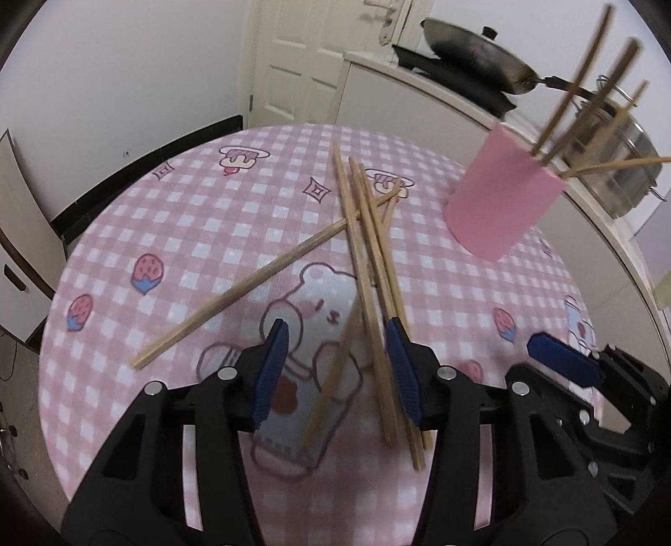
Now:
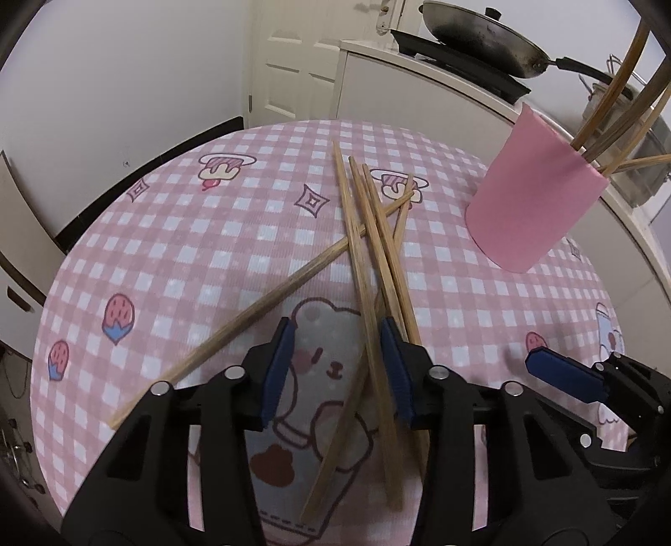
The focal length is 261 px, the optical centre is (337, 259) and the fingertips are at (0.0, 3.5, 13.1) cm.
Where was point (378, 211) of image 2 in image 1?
[370, 201]
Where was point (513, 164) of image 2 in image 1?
[483, 167]
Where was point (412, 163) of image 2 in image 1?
[401, 165]
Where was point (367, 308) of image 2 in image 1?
[361, 272]
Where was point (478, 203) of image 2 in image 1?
[455, 200]
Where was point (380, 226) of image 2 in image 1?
[372, 213]
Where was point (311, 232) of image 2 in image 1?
[316, 214]
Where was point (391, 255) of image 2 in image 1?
[380, 235]
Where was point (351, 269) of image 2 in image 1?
[348, 243]
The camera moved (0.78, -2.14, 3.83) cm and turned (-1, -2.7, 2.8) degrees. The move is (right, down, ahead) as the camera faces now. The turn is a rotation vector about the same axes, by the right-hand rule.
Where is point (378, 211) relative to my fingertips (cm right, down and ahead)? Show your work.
In image 1: (370, 201)
Lens distortion: small
Without the rotation = (370, 201) rotated by (1, 2.7, -2.8) degrees = (380, 194)
Disparity in y = 194 - 211 = -17 px
Pixels from centre = 194 - 259 = -65 px
Depth = (focal length · move down - pixels from centre · move ahead) / disparity = (261 · (-2.14) - (-65) · 3.83) / (-17) = (-558.54 - (-248.95)) / (-17) = -309.59 / (-17) = 18.2 cm
Right of the camera = (x - centre x) · depth / focal length = (378 - 337) · 18.2 / 261 = 2.9 cm
Down from the camera = (y - centre y) · depth / focal length = (211 - 259) · 18.2 / 261 = -3.3 cm
From the fingertips = (right, down, depth) - fingertips = (2.9, -3.3, 18.2) - (0.0, 3.5, 13.1) = (2.9, -6.8, 5.1) cm
Between the fingers? no
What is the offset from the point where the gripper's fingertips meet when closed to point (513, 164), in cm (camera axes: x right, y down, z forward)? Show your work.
In image 1: (483, 167)
Lens distortion: too large to triangulate
Depth ≈ 13.6 cm
Right of the camera ≈ 11.8 cm
Down from the camera ≈ -6.4 cm
From the fingertips = (right, down, depth) - fingertips = (11.8, -6.4, 13.6) - (0.0, 3.5, 13.1) = (11.8, -9.9, 0.5) cm
Between the fingers? no
